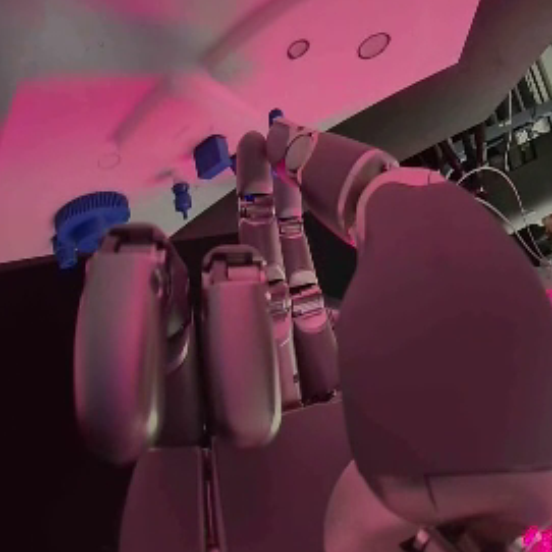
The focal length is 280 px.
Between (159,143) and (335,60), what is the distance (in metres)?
0.12

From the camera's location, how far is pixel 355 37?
0.12m

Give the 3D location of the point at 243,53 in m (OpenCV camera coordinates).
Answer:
(-0.020, -0.082, 0.113)

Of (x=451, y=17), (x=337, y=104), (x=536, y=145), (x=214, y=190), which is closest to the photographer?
(x=451, y=17)

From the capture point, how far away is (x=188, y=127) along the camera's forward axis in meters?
0.15

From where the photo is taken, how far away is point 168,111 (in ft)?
0.45

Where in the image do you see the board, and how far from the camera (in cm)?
(178, 19), 8.8 cm

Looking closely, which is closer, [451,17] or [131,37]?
[131,37]

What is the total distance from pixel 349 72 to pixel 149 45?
123 millimetres

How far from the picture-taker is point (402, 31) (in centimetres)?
12.4

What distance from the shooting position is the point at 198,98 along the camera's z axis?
13.6 cm

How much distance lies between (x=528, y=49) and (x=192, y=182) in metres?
0.39

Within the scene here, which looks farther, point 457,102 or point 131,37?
point 457,102

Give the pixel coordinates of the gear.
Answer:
(82, 231)

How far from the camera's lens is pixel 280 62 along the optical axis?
4.95 inches

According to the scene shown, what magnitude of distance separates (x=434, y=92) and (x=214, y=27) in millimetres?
273

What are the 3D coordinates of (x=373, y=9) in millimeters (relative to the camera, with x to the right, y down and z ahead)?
(42, -106, 101)

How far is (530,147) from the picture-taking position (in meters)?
0.91

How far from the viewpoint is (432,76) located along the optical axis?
0.21 m
